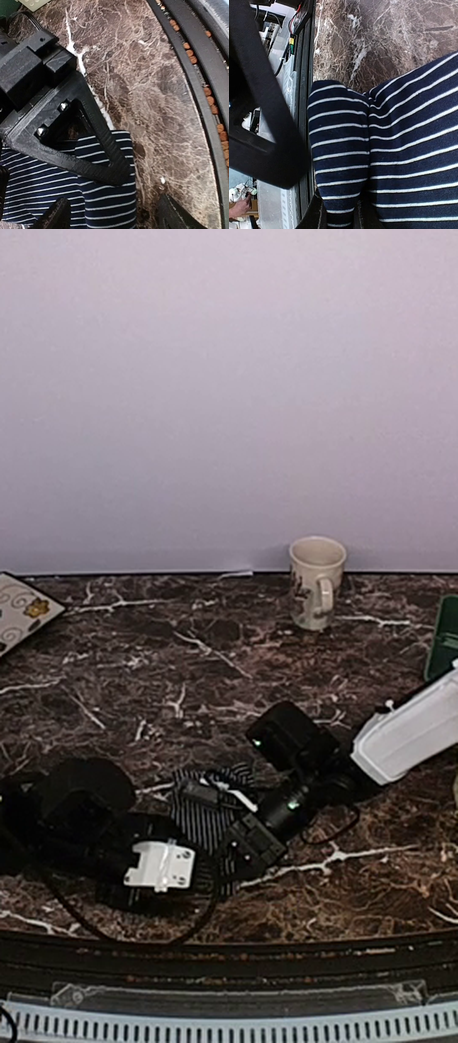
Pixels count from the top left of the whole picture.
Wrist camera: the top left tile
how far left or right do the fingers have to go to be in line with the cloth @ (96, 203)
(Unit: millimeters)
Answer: left by 12 millimeters
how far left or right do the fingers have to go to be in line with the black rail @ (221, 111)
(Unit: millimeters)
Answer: right by 88 millimeters
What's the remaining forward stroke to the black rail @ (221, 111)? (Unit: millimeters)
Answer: 44 millimeters
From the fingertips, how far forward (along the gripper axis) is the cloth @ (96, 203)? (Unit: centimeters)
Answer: 0.6 centimeters
